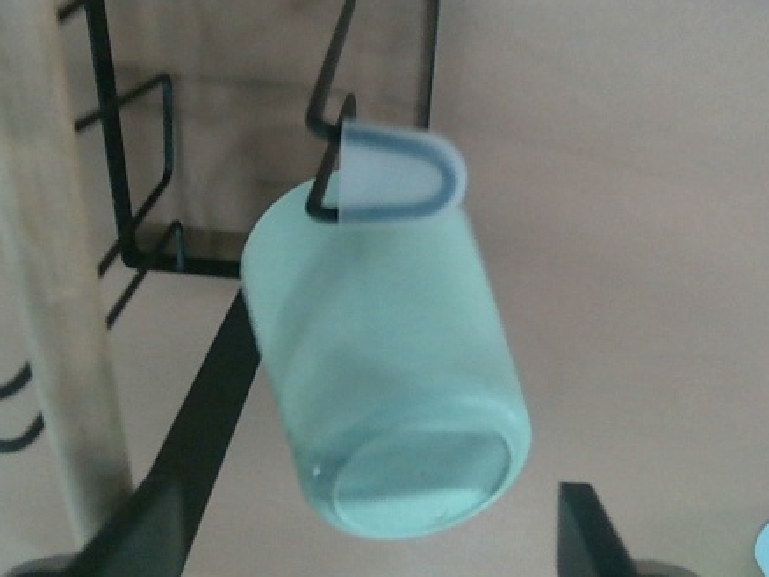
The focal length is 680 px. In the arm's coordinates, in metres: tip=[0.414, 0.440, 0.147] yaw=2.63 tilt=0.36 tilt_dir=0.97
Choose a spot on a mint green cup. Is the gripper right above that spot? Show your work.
Mint green cup: at (387, 360)
Where the gripper would land: (378, 473)
Offset right in the picture ≈ 0.001 m
Offset up in the picture ≈ 0.026 m
Picture right, in the arm's axes = (cos(yaw), sin(yaw)) = (cos(2.63), sin(2.63)) = (-0.872, 0.490)
Picture up, in the arm's axes = (-sin(yaw), cos(yaw)) = (-0.490, -0.872)
Move = offset right × picture right + offset up × picture up = 0.001 × (-0.872, 0.490) + 0.026 × (-0.490, -0.872) = (-0.014, -0.022) m
New position = tip + move = (0.414, 0.440) + (-0.014, -0.022) = (0.400, 0.418) m
Length of the move = √((-0.014)² + (-0.022)²) = 0.026 m
Lined up (within 0.02 m)? 0.026 ≥ 0.02, so no
